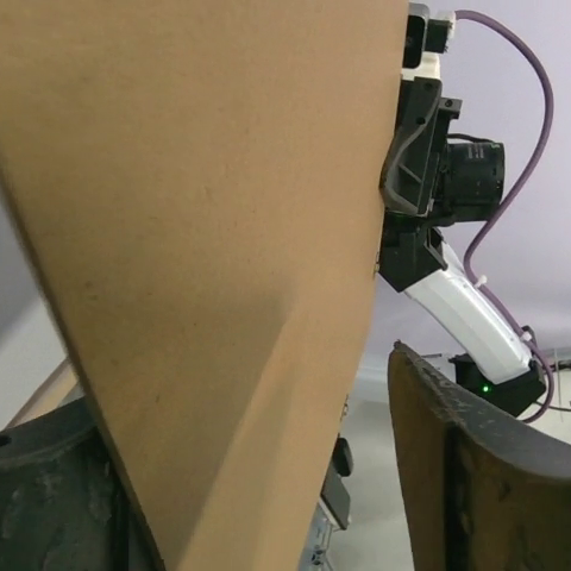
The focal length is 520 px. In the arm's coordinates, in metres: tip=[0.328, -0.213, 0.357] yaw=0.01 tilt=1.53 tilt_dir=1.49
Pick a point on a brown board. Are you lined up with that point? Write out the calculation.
Brown board: pixel (184, 118)
Going straight down, the gripper lands: left of the image
Error right in the image ≈ -0.078 m, after correcting for the viewing angle (in raw pixels, the point is right of the landing spot)
Error up in the image ≈ 0.004 m
Image right, in the arm's axes = (cos(yaw), sin(yaw)) = (cos(0.01), sin(0.01)) = (1.000, 0.010)
Image up, in the arm's axes = (-sin(yaw), cos(yaw)) = (-0.010, 1.000)
Move = error right × image right + error up × image up = -0.078 × (1.000, 0.010) + 0.004 × (-0.010, 1.000) = (-0.078, 0.003) m
Target = tip + move = (0.328, -0.213) + (-0.078, 0.003) = (0.250, -0.210) m
Distance to move = √((-0.078)² + 0.003²) = 0.078 m
Lined up (within 0.02 m)? 0.078 ≥ 0.02, so no
